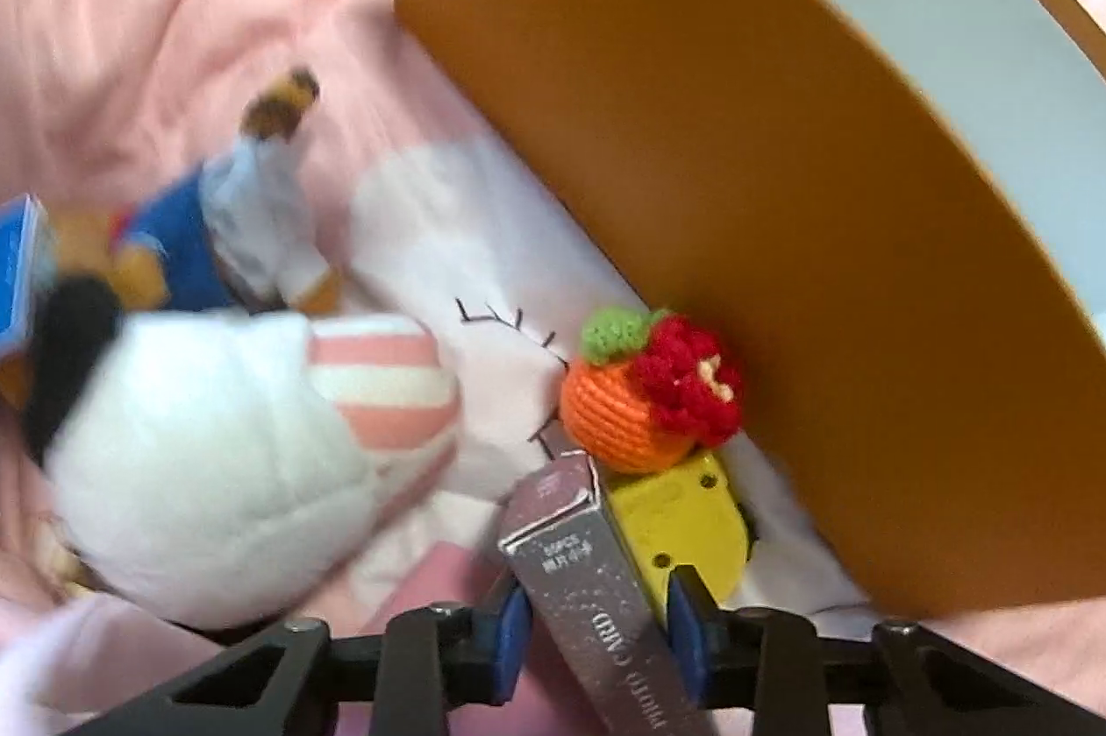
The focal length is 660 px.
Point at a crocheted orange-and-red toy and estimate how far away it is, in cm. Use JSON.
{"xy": [659, 398], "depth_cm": 17.4}
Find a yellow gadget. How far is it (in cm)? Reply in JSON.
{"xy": [685, 529], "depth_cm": 19.7}
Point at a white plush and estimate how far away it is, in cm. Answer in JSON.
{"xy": [211, 450], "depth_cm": 12.3}
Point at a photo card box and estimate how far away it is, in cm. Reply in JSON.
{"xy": [588, 590], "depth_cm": 11.9}
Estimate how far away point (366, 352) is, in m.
0.150
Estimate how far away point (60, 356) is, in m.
0.108
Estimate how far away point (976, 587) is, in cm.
15.8
